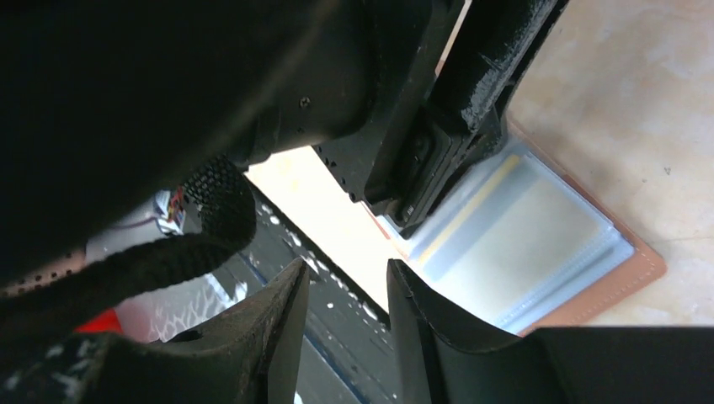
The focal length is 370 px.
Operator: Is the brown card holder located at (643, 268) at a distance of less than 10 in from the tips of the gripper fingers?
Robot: Yes.
